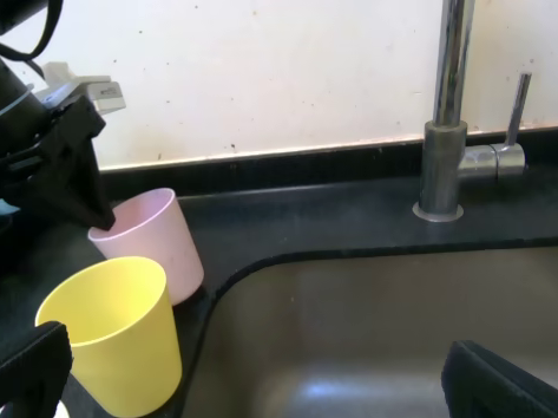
the faucet lateral offset from the fingertips (millimeters; positive means right) ... +184
fingertip-to-pink cup at column 149, row 234 lateral offset (millimeters; count right as positive) ... -85
the pink cup at column 149, row 234 along-axis distance ahead of gripper (millimeters) ... 180
